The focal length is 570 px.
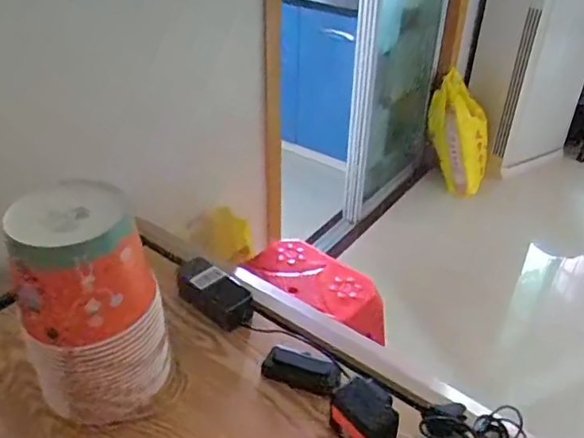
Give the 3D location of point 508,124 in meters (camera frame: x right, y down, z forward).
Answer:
(0.893, -0.388, 2.302)

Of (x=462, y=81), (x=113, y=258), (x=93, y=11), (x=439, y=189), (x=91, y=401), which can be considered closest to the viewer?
(x=113, y=258)

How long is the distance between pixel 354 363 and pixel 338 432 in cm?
12.1

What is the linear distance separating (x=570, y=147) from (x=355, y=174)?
107.2 centimetres

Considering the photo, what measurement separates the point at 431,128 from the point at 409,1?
67.1 centimetres

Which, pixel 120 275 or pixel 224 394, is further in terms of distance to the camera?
pixel 224 394

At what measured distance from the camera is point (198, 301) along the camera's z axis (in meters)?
0.863

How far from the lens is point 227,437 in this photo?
70.4 centimetres

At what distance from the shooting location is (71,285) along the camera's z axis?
607 mm

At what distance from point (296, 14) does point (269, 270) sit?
1.232 m

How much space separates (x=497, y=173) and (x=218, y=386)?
2021 mm

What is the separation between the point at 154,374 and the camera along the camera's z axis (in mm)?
730

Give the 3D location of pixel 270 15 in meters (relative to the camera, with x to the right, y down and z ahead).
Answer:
(-0.050, -0.475, 1.323)

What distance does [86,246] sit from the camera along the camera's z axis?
0.598 m

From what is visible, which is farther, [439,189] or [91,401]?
[439,189]

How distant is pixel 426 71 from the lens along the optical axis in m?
2.068

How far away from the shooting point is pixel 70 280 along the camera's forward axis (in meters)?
0.604

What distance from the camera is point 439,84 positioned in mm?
2129

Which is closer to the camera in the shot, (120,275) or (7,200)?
(120,275)

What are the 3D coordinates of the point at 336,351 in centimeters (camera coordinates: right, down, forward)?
(6.3, 18.9, 81.0)

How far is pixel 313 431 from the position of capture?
2.322ft

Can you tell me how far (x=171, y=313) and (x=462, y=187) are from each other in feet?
6.153

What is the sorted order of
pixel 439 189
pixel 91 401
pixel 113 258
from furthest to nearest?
pixel 439 189 > pixel 91 401 > pixel 113 258
